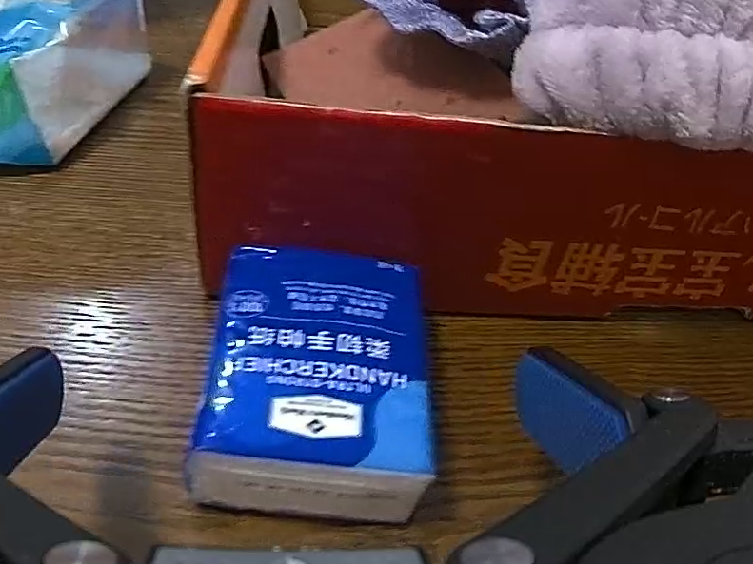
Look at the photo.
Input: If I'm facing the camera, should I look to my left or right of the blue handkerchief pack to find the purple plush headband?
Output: left
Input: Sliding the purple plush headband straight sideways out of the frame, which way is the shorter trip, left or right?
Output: right
